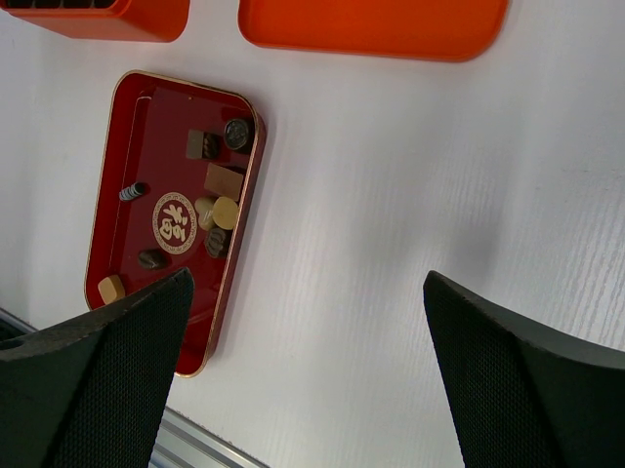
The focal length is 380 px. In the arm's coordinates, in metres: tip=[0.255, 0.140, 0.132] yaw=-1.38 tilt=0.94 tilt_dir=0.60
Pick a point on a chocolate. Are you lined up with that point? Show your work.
Chocolate: pixel (217, 211)
Where the gripper would land if it went straight down: (393, 255)
Error right in the picture ≈ -0.133 m
Error up in the picture ≈ 0.030 m
Picture right, in the arm's axes = (cos(yaw), sin(yaw)) = (cos(-1.38), sin(-1.38)) = (0.190, -0.982)
Picture up, in the arm's axes = (-sin(yaw), cos(yaw)) = (0.982, 0.190)
Move = error right × picture right + error up × picture up = -0.133 × (0.190, -0.982) + 0.030 × (0.982, 0.190) = (0.004, 0.136) m
New position = tip + move = (0.255, 0.140) + (0.004, 0.136) = (0.259, 0.276) m
Length of the move = √(0.004² + 0.136²) = 0.136 m
Lined up (within 0.02 m)? 0.136 ≥ 0.02, so no
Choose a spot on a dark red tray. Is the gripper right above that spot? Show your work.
Dark red tray: pixel (156, 117)
Where the gripper would land if it went straight down: (393, 255)
Error right in the picture ≈ -0.216 m
Error up in the picture ≈ 0.114 m
Picture right, in the arm's axes = (cos(yaw), sin(yaw)) = (cos(-1.38), sin(-1.38)) = (0.190, -0.982)
Picture up, in the arm's axes = (-sin(yaw), cos(yaw)) = (0.982, 0.190)
Move = error right × picture right + error up × picture up = -0.216 × (0.190, -0.982) + 0.114 × (0.982, 0.190) = (0.071, 0.234) m
New position = tip + move = (0.255, 0.140) + (0.071, 0.234) = (0.326, 0.374) m
Length of the move = √(0.071² + 0.234²) = 0.245 m
Lined up (within 0.02 m)? 0.245 ≥ 0.02, so no
